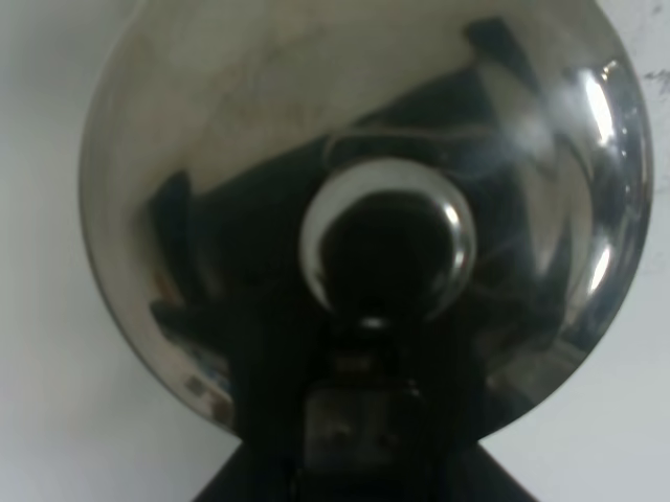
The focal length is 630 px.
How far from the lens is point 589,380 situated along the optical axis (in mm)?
199

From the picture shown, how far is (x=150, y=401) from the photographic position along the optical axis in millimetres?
201

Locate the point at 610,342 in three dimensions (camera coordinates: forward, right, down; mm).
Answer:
(195, 82, 26)

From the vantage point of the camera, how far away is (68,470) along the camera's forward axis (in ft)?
0.68

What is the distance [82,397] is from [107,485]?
3.3 cm

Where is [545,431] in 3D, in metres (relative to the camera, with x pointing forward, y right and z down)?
(0.204, 0.065, 0.056)

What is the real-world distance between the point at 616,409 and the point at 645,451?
1.9 centimetres

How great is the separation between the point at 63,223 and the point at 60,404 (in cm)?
5.9

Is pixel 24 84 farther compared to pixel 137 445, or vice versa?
pixel 137 445

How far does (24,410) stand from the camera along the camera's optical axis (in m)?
0.20

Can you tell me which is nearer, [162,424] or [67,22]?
[67,22]

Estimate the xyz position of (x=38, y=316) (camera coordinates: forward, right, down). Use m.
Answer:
(0.192, -0.091, 0.018)

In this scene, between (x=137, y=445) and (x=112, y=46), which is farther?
(x=137, y=445)

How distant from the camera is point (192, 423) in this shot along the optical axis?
20.3cm

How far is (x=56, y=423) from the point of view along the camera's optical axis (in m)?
0.20

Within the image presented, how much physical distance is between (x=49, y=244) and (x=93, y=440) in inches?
2.59

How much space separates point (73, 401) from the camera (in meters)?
0.20

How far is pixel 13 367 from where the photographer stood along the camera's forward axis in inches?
7.77

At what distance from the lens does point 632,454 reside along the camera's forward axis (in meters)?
0.21

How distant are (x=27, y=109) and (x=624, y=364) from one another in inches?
7.43

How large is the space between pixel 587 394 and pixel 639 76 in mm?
96
